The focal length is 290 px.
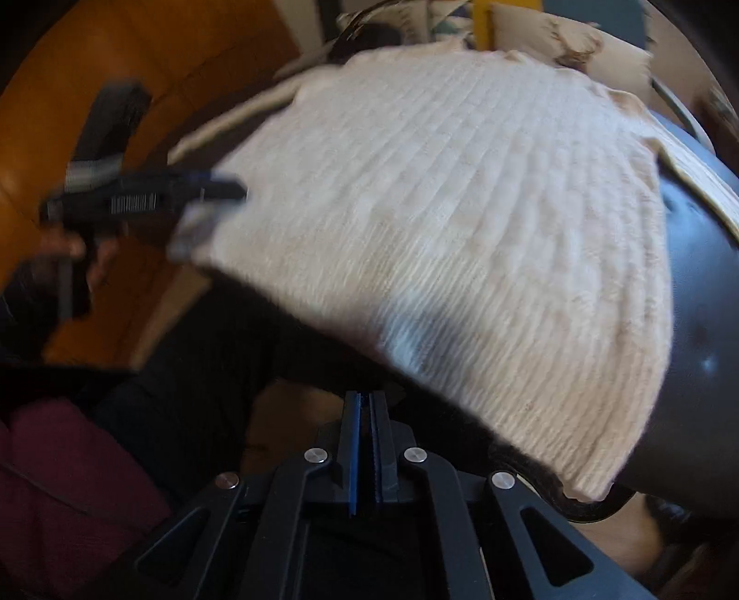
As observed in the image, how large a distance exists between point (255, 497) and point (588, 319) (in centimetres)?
15.3

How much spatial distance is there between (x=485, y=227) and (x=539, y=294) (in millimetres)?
51

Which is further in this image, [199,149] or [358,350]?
[199,149]

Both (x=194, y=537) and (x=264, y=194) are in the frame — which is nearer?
(x=194, y=537)

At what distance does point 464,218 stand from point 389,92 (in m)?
0.260

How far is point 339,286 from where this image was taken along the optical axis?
0.154 metres

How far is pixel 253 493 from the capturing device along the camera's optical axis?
0.059m

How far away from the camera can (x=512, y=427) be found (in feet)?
0.322

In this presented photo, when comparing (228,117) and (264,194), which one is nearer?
(264,194)

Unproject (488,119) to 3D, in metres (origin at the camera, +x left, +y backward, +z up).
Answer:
(-0.115, -0.217, 0.175)

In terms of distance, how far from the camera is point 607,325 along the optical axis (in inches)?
4.10

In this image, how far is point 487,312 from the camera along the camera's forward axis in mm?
125

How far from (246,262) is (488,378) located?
0.549 ft

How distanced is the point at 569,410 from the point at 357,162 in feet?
0.725

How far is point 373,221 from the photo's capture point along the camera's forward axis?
0.172m

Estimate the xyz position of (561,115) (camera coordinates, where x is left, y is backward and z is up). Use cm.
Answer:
(-21.0, -20.9, 20.8)

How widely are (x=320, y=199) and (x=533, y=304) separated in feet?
0.515

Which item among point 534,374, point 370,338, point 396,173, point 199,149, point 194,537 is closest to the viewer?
point 194,537

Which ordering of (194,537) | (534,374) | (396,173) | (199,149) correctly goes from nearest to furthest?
(194,537) → (534,374) → (396,173) → (199,149)

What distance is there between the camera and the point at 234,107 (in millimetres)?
559

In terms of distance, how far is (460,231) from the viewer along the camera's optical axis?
0.153 metres

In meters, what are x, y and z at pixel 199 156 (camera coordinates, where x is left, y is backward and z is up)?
(0.293, -0.388, 0.259)

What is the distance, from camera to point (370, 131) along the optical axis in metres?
0.240
